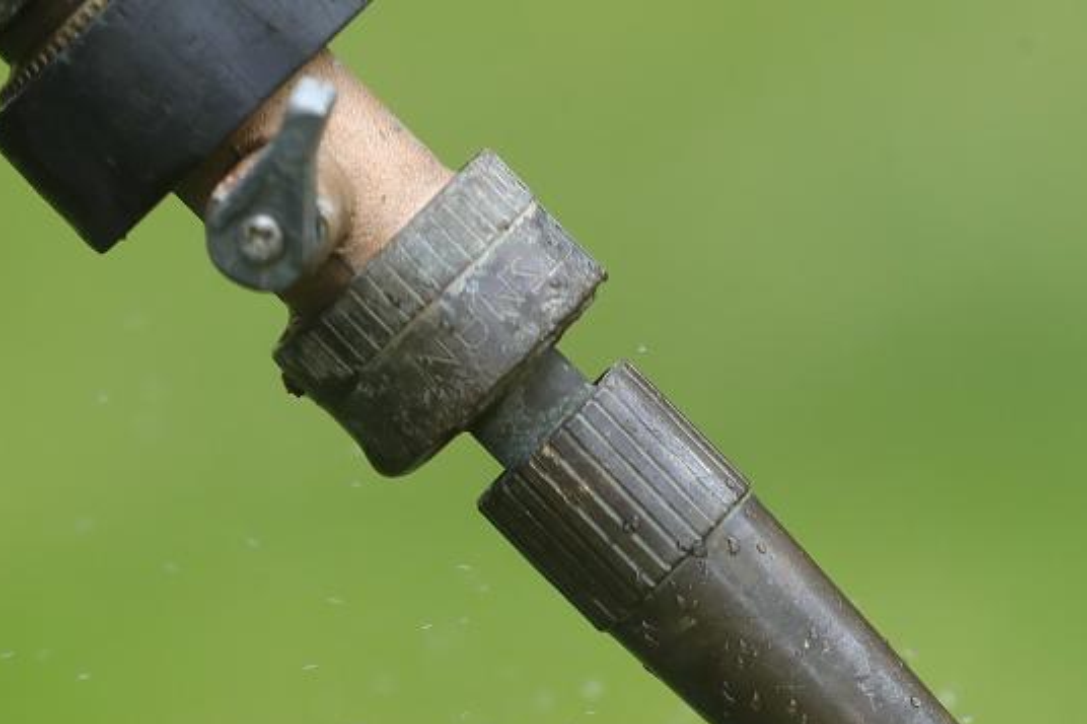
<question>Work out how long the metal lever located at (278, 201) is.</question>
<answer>about 0.026 m</answer>
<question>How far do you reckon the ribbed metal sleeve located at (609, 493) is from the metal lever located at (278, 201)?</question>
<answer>about 0.057 m</answer>
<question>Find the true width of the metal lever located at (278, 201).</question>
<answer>about 0.013 m</answer>
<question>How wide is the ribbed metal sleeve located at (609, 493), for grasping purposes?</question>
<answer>about 0.031 m</answer>
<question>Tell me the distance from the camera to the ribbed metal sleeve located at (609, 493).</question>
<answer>about 0.486 m</answer>
